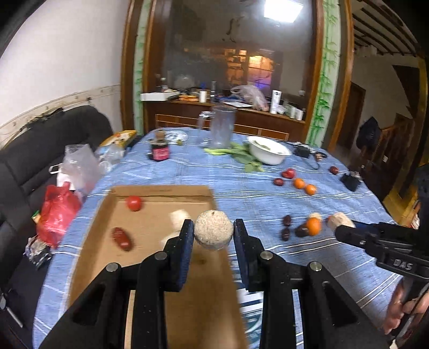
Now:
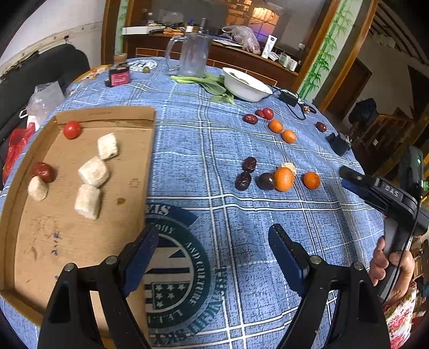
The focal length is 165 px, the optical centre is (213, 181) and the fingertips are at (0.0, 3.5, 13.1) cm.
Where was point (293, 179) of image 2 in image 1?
[320, 225]
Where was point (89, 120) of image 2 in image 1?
[150, 195]
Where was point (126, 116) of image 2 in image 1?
[185, 193]
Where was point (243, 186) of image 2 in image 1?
[287, 238]
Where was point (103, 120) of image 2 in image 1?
[163, 196]
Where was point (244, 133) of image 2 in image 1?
[277, 196]
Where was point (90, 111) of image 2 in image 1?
[150, 188]
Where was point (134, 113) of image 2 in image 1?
[192, 191]
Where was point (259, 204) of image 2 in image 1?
[300, 248]
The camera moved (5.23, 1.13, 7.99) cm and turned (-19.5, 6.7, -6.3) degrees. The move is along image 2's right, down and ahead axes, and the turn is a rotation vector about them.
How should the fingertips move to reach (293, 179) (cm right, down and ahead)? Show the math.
Same point in image 1: (320, 225)
Lens distortion: too large to triangulate
Depth by eye ≈ 23.0 cm
Right of the camera ≈ 12.0 cm
Down from the camera ≈ -0.2 cm
Offset = (right, down, depth) - fingertips = (12.0, -0.2, 23.0) - (0.0, 3.5, 13.1) = (12.0, -3.7, 9.9) cm
Is that point where the fingertips would close? no
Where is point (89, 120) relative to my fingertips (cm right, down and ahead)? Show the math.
Same point in image 1: (150, 195)
Lens distortion: too large to triangulate
Depth by eye ≈ 20.4 cm
Right of the camera ≈ -20.6 cm
Down from the camera ≈ -10.1 cm
Offset = (right, down, depth) - fingertips = (-20.6, -10.1, 20.4) - (0.0, 3.5, 13.1) = (-20.6, -13.6, 7.3) cm
Is that point where the fingertips would close? no
